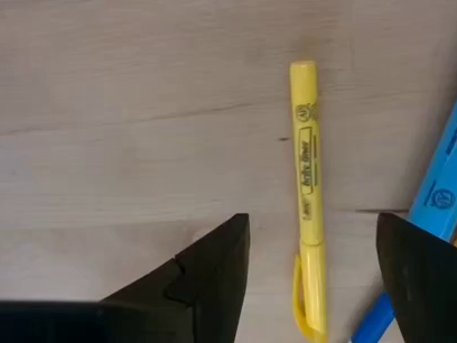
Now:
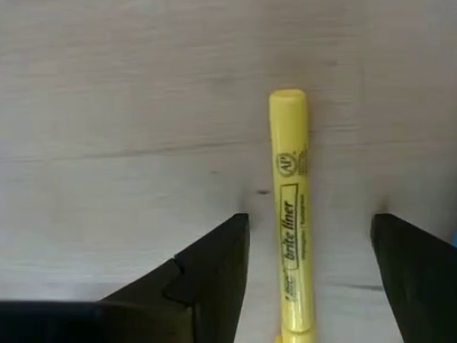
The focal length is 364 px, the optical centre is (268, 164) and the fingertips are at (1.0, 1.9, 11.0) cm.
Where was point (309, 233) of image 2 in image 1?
[320, 165]
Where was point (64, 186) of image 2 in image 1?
[136, 143]
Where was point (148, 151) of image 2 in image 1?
[200, 112]
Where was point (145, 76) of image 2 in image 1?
[198, 56]
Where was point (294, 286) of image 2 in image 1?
[309, 207]
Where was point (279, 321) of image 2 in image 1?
[297, 240]
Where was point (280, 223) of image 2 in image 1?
[299, 158]
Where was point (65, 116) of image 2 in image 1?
[138, 87]
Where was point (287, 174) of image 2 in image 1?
[304, 120]
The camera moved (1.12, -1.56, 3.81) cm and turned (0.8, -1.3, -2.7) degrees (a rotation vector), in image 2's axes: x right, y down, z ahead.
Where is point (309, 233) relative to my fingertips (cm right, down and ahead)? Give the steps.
Match in image 1: (320, 165)
Lens distortion: small
Without the rotation = (320, 165) rotated by (-0.8, 1.3, 2.7) degrees = (328, 173)
Disparity in y = 173 − 233 = -60 px
Pixels from centre = 173 − 164 = 9 px
Depth = (focal length × move down − pixels from centre × move ahead) / disparity = (364 × (-1.56) − 9 × 3.81) / (-60) = (-567.84 − 34.29) / (-60) = -602.13 / (-60) = 10.0 cm
Right of the camera = (x − centre x) × depth / focal length = (309 − 268) × 10.0 / 364 = 1.1 cm
Down from the camera = (y − centre y) × depth / focal length = (233 − 164) × 10.0 / 364 = 1.9 cm
From the fingertips = (right, down, depth) − fingertips = (1.1, 1.9, 10.0) − (1.0, 1.9, 11.0) = (0.1, 0.0, -1.0) cm
Between the fingers? yes
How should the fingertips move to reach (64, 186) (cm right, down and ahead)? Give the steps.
Match in image 1: (136, 143)
Lens distortion: small
Without the rotation = (136, 143) rotated by (-0.8, 1.3, 2.7) degrees = (146, 142)
Disparity in x = 146 − 64 = 82 px
Pixels from centre = 146 − 268 = -122 px
Depth = (focal length × move right − pixels from centre × move ahead) / disparity = (364 × 1.12 − (-122) × 3.81) / 82 = (407.68 − (-464.82)) / 82 = 872.5 / 82 = 10.6 cm
Right of the camera = (x − centre x) × depth / focal length = (64 − 268) × 10.6 / 364 = -5.9 cm
Down from the camera = (y − centre y) × depth / focal length = (186 − 164) × 10.6 / 364 = 0.6 cm
From the fingertips = (right, down, depth) − fingertips = (-5.9, 0.6, 10.6) − (1.0, 1.9, 11.0) = (-6.9, -1.3, -0.4) cm
Between the fingers? no
